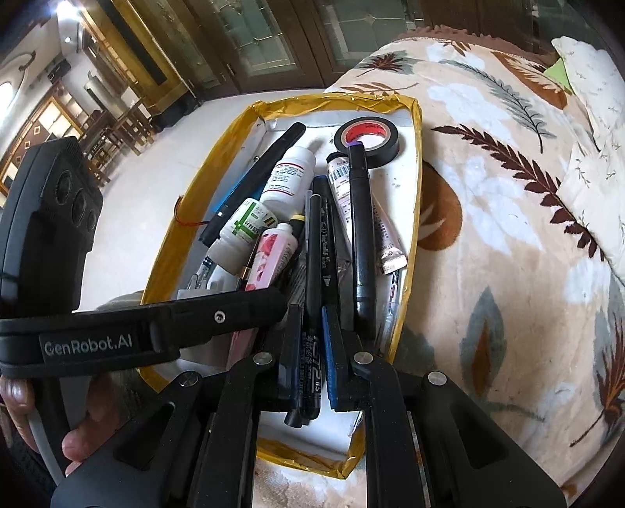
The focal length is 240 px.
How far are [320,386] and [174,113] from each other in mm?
2721

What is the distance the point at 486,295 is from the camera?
0.13m

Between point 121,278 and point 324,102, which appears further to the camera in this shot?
point 121,278

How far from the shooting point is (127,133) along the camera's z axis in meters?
1.87

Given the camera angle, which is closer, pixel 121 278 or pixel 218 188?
pixel 218 188

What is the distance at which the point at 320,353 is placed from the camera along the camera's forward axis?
110 millimetres

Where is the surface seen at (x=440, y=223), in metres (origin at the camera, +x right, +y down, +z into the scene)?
(0.095, -0.023, 0.160)

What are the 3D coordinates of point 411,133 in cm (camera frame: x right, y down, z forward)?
(9.5, -11.5, 19.6)

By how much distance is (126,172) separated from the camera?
1.90 meters

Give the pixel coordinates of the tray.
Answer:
[414,203]

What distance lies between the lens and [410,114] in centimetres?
18.5

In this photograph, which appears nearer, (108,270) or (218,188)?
(218,188)

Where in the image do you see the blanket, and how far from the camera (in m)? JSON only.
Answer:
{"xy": [508, 234], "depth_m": 0.138}

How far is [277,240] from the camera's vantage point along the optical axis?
0.487 ft

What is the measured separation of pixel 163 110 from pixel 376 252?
8.863 ft

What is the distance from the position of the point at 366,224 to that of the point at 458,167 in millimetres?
113

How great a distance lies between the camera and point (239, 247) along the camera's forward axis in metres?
0.17

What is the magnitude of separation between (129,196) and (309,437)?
2.18m

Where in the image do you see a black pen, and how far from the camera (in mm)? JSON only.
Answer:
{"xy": [315, 242], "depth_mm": 137}

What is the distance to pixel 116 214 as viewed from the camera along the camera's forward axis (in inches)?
60.15
